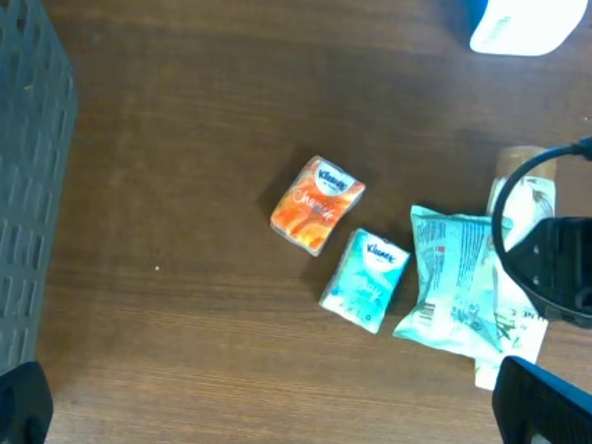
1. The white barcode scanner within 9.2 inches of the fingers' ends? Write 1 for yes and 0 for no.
0
